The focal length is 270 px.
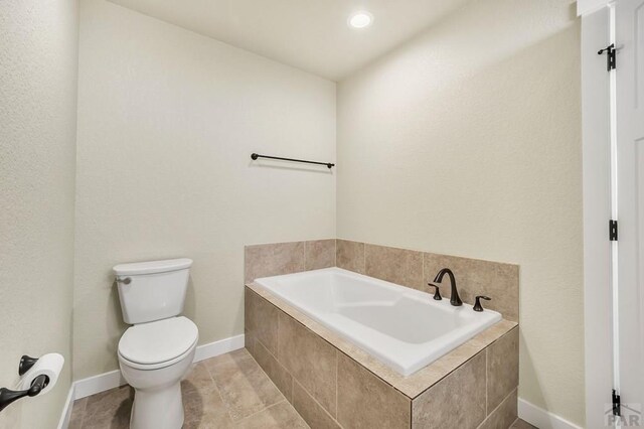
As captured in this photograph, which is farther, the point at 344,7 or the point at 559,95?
the point at 344,7

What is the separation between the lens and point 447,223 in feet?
6.07

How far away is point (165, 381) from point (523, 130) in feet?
7.54

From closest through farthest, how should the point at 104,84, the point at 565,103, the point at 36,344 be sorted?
the point at 36,344 < the point at 565,103 < the point at 104,84

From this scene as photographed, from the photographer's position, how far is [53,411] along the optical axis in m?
1.23

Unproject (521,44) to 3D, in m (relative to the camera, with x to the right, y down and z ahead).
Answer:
(1.13, -0.96, 1.50)

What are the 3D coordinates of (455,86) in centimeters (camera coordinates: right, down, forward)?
(90, -87, 180)

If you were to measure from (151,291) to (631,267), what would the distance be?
2525mm

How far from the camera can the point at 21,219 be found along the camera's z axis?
33.7 inches

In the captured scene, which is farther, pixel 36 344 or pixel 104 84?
pixel 104 84

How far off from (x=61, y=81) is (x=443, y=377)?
7.19ft

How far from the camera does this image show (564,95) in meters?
1.35

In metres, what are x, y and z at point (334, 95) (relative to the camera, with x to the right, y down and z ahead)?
(0.14, -1.28, 2.85)

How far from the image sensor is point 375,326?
2.07 m

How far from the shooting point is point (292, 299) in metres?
1.78

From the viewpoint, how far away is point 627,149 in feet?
3.82

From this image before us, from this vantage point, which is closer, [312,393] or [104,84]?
[312,393]

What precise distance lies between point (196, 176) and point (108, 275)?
87 cm

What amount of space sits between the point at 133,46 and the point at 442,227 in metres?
2.49

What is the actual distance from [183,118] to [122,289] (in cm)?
126

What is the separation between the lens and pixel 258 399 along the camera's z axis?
1654 mm

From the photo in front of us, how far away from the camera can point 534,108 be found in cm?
145

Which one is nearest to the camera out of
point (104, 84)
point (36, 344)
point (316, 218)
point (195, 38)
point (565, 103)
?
point (36, 344)
